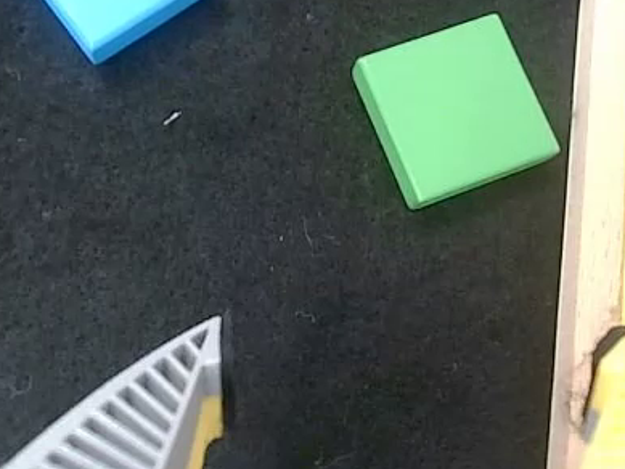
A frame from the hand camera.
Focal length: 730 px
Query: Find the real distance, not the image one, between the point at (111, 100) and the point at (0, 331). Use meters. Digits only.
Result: 0.055
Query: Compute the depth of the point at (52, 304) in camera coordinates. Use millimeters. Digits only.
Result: 149
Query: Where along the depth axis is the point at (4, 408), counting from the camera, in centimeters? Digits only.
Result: 14.4
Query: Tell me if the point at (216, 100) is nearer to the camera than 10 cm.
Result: nope
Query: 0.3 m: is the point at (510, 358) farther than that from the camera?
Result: nope
